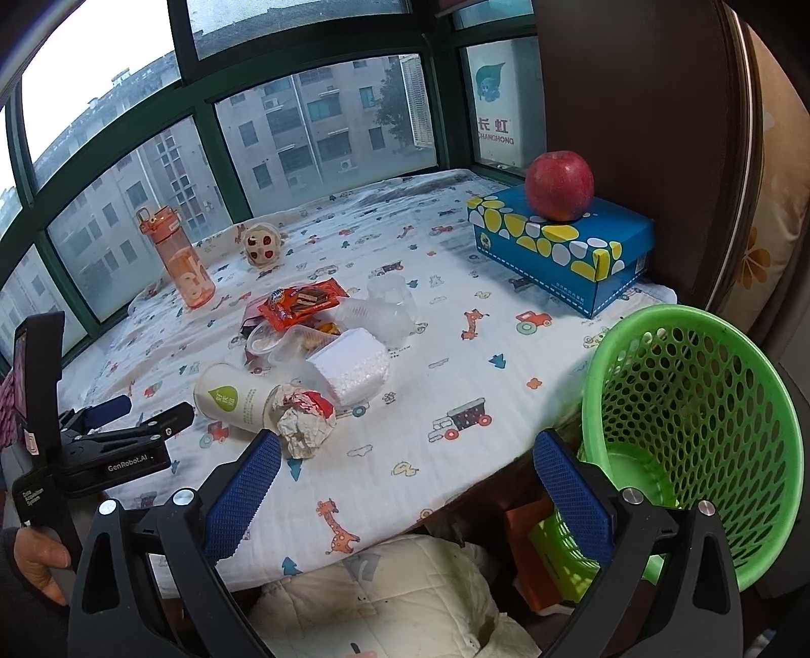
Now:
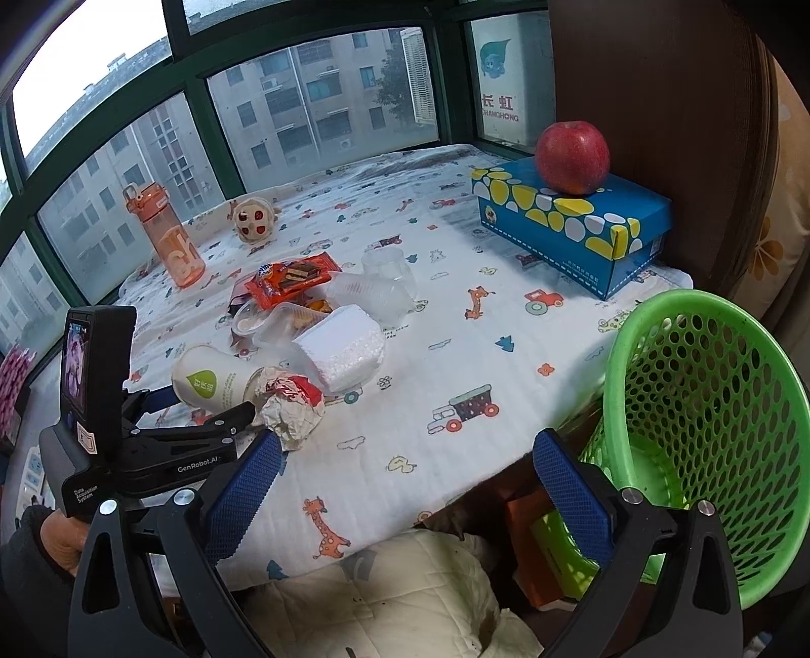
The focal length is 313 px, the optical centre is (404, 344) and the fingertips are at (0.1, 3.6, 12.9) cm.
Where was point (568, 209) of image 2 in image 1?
[554, 235]
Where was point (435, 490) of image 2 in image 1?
[436, 490]
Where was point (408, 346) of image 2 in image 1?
[410, 365]
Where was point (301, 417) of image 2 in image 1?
[315, 427]
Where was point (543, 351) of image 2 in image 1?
[532, 367]
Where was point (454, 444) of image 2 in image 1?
[453, 450]
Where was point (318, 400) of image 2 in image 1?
[330, 413]
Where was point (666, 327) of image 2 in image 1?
[648, 341]
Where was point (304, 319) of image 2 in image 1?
[314, 340]
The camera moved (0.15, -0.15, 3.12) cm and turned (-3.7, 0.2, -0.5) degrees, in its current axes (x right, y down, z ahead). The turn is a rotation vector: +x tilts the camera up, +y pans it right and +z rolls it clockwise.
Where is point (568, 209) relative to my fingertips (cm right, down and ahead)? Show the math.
Match in image 1: (554, 235)
Lens distortion: too large to triangulate
Depth by eye ≈ 25.3 cm
Right of the camera ≈ 16.0 cm
Down from the camera ≈ -13.2 cm
From the fingertips = (right, down, depth) - fingertips = (16.0, -13.2, 25.3) - (0.1, 3.6, 12.9) = (15.9, -16.8, 12.4) cm
Between the fingers? no
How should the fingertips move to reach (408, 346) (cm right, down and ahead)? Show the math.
Match in image 1: (410, 365)
Lens distortion: small
Corrected for the turn = (410, 365) rotated by (3.7, -0.2, 0.5) degrees = (409, 345)
Parallax in x = 409 - 408 = 1 px, too small to triangulate
Depth by eye ≈ 29.0 cm
Right of the camera = (x - centre x) * depth / focal length = (408 - 404) * 29.0 / 313 = 0.4 cm
Down from the camera = (y - centre y) * depth / focal length = (346 - 344) * 29.0 / 313 = 0.2 cm
From the fingertips = (right, down, depth) - fingertips = (0.4, 0.2, 29.0) - (0.1, 3.6, 12.9) = (0.3, -3.4, 16.1) cm
Between the fingers? no
